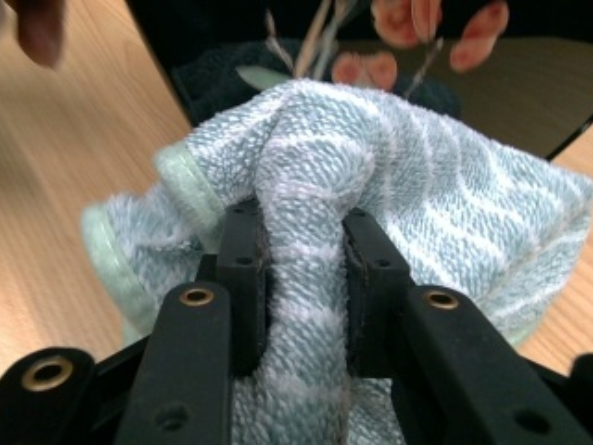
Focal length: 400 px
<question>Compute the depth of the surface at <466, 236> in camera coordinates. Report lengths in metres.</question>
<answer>0.113 metres</answer>
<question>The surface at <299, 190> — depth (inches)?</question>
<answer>3.5 inches</answer>
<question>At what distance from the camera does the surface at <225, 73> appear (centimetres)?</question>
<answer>11.4 centimetres</answer>
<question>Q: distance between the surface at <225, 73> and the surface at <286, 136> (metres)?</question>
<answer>0.037 metres</answer>
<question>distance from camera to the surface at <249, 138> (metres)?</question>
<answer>0.093 metres</answer>
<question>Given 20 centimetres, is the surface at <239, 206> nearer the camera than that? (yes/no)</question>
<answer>yes</answer>
